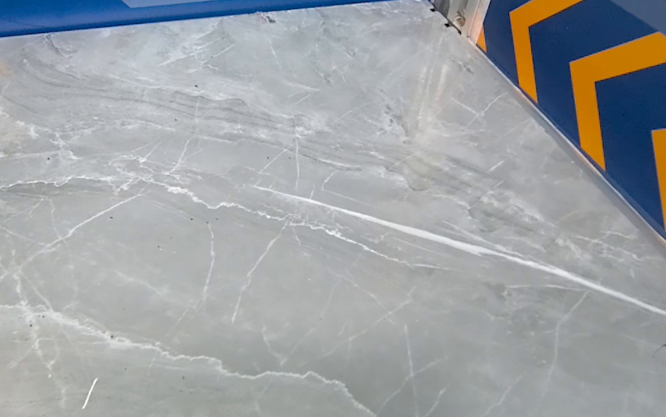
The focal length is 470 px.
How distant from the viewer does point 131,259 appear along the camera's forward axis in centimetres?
22.3

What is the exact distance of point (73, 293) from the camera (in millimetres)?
206

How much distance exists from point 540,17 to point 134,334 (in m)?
0.390

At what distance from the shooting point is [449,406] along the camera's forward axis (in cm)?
19.5

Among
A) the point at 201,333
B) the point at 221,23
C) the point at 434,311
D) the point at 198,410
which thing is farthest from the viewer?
the point at 221,23

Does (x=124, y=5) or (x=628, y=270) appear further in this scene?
(x=124, y=5)

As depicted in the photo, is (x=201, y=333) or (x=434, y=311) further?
(x=434, y=311)

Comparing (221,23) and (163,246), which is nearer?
(163,246)

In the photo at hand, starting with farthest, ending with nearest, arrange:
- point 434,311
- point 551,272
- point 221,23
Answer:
point 221,23
point 551,272
point 434,311

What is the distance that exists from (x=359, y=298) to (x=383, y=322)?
15 millimetres

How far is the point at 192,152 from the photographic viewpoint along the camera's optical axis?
27.8 centimetres

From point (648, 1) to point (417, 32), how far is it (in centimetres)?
14.9

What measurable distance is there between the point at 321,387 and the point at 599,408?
0.108 meters

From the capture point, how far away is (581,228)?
267 millimetres

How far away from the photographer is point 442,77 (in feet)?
1.174

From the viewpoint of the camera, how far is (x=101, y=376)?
0.602ft

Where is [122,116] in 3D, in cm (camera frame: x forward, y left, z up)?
(29.5, 13.9, 5.7)

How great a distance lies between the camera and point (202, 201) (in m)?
0.253

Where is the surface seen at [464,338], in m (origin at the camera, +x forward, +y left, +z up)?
(0.216, -0.054, -0.052)

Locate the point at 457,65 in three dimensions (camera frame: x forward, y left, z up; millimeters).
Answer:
(369, -89, 100)

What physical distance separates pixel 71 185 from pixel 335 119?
0.544 feet

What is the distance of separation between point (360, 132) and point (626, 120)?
0.190 metres

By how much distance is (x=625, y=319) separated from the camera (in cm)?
23.2
